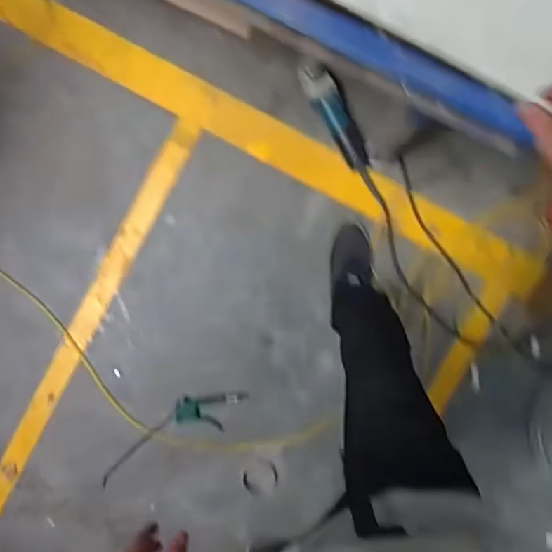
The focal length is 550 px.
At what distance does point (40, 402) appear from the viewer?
138.0cm

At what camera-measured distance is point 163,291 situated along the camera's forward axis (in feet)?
4.475

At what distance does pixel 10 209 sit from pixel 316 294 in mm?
799

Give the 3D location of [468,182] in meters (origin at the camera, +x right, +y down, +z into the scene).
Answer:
(0.464, -0.226, 1.321)

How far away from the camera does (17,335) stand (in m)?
1.416

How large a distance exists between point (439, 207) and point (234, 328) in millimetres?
579

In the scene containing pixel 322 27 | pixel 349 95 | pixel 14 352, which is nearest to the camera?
pixel 322 27

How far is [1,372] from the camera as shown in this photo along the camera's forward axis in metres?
1.434

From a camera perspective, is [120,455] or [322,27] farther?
[120,455]

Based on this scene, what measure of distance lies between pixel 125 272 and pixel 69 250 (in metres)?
0.155

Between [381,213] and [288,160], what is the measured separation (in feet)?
0.868

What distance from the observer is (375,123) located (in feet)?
4.234

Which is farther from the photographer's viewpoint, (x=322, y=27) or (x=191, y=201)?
(x=191, y=201)

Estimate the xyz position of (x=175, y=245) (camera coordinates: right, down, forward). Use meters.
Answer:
(-0.247, -0.075, 1.353)

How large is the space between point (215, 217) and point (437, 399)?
2.298 ft

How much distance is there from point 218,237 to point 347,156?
0.365 metres

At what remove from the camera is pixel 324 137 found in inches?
51.30

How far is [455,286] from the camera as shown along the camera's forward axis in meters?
1.316

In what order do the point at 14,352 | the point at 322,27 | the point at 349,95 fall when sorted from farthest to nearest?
the point at 14,352 > the point at 349,95 > the point at 322,27

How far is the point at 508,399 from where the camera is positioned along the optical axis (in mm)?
1324

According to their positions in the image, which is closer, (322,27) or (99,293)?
(322,27)

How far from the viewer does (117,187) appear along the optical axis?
136.7 cm

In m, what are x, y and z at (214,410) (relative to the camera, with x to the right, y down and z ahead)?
(-0.153, 0.336, 1.370)
